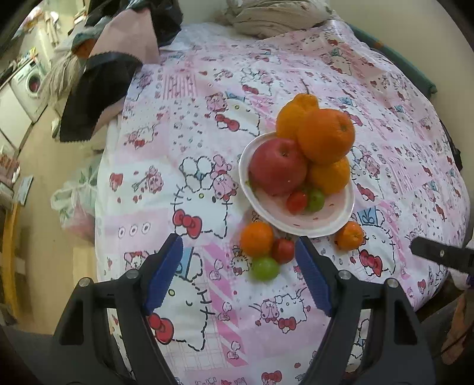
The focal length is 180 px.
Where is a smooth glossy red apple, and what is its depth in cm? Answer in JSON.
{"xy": [278, 165], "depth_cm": 22.9}
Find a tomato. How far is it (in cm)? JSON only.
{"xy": [296, 202], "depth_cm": 24.7}
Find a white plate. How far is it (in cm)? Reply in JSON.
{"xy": [325, 222], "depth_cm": 24.9}
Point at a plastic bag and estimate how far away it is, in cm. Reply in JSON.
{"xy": [84, 195], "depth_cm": 47.9}
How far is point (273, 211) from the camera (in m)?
0.255
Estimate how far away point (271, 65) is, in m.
0.483
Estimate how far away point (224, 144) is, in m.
0.310
